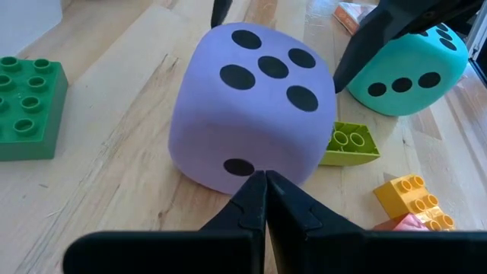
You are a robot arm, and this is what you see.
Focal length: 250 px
Prompt: Which way does the teal die at x=413, y=71 slide in the picture if it's pulled toward the green brick at x=33, y=79, left or right?
Response: Left.

Prompt: If the green brick at x=33, y=79 were nudged slightly leftward in the image, would it get farther sideways from the teal die at x=413, y=71?
Response: Yes.

